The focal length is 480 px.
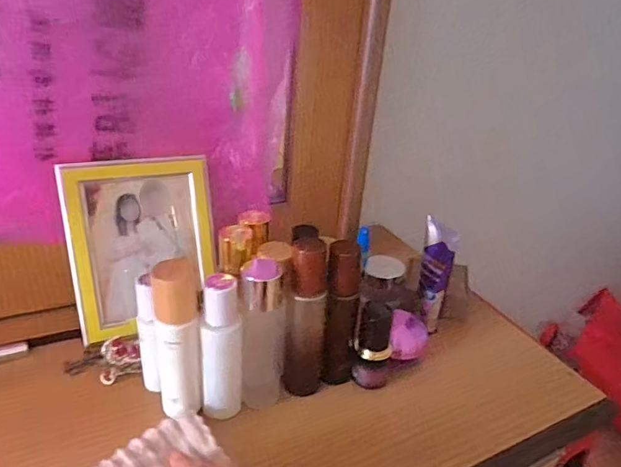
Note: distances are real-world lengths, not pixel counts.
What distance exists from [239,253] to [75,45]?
28.2 centimetres

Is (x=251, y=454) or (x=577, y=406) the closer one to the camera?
(x=251, y=454)

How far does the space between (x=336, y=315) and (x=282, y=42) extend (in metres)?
0.35

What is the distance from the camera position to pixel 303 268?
0.48 meters

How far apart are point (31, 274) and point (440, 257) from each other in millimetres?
515

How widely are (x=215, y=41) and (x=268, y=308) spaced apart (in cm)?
32.2

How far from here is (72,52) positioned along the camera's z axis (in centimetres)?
51.9

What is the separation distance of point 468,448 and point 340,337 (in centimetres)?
26.2

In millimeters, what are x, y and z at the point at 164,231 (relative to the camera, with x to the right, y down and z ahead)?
(-185, -3, 614)

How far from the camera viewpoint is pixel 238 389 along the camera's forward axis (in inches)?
20.33

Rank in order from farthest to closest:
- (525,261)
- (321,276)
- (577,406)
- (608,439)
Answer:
(525,261) > (608,439) > (577,406) > (321,276)

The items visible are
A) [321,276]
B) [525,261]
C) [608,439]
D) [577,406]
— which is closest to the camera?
[321,276]

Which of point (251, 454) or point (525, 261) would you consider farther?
point (525, 261)

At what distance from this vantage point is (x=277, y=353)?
1.733ft

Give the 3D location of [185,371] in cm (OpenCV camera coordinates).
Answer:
(-12.4, 13.7, 48.1)

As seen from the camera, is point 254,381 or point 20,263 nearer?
point 254,381

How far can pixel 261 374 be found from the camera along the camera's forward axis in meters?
0.53

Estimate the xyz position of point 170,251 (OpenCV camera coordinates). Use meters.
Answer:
(-0.178, 0.023, 0.618)

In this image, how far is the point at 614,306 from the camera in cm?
133.4

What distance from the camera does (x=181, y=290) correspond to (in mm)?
447

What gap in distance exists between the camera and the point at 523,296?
1596mm

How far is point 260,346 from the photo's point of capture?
51.4 cm

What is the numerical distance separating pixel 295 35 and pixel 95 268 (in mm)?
380
